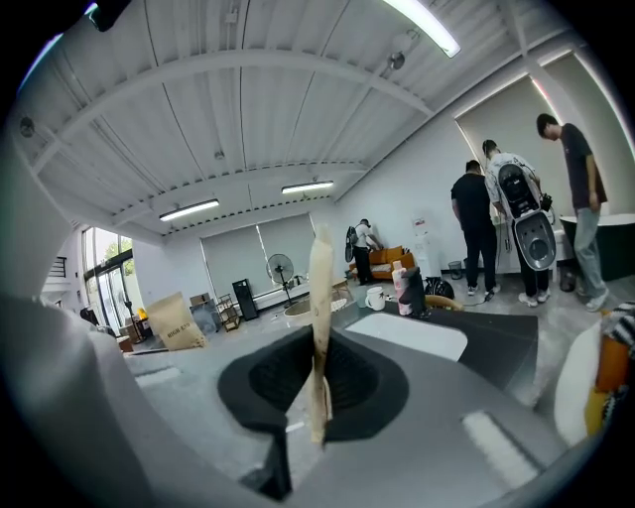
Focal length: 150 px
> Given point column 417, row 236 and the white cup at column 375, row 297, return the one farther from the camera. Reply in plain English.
Looks like point column 417, row 236.
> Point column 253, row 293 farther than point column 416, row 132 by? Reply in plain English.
2.10 metres behind.
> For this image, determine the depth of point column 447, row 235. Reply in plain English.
It's about 2.25 metres away.
